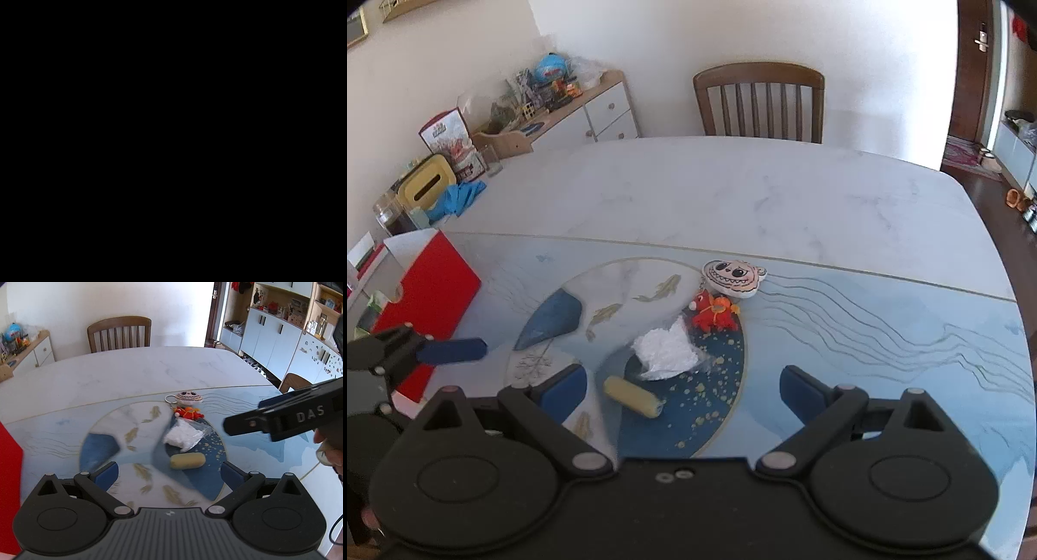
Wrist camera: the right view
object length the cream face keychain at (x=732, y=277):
2 inches
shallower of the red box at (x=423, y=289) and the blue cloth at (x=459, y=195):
the red box
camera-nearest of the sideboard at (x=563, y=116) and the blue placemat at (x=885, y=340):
the blue placemat
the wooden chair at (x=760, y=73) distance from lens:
34 inches
